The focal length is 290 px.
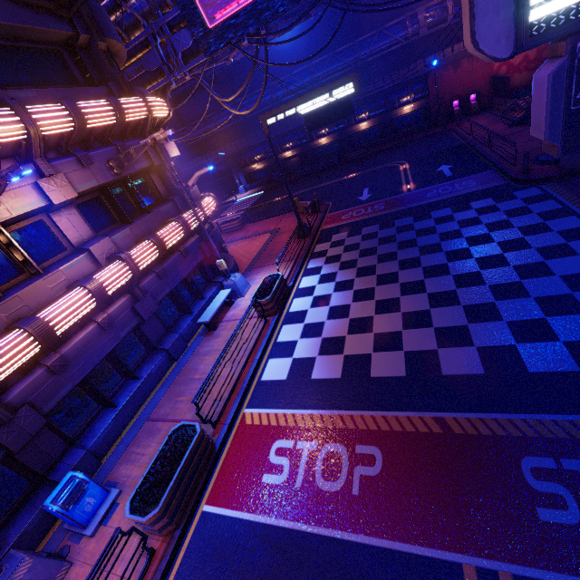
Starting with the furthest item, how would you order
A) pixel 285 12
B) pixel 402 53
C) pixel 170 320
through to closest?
pixel 402 53 → pixel 285 12 → pixel 170 320

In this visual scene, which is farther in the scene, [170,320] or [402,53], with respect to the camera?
[402,53]

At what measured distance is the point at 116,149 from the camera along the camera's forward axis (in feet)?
36.8

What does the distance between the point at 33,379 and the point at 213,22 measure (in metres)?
17.2

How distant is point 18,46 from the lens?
930 cm

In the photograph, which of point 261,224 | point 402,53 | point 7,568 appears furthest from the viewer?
point 402,53

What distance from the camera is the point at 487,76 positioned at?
29.5 metres

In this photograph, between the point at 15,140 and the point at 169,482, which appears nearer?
the point at 169,482

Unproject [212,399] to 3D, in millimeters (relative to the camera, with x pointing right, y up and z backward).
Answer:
(-2555, -3601, -9562)

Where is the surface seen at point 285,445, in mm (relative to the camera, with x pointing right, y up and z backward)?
(-105, -4009, -7480)

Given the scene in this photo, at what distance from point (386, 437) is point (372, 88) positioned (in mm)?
37325

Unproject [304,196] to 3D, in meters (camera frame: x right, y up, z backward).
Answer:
(1.40, 9.34, -28.89)

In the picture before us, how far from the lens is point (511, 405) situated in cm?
634

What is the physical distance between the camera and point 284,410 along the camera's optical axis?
27.6 feet

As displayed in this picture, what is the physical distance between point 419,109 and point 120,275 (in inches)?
1452

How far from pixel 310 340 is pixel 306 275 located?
16.4 feet

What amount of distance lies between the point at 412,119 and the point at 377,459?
126 feet

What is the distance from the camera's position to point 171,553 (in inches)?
244

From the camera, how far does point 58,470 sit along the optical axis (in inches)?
323

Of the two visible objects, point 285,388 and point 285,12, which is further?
point 285,12

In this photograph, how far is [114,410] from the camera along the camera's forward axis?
9812 mm

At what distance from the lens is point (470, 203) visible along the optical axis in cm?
1482

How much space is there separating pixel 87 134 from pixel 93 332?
6818 millimetres
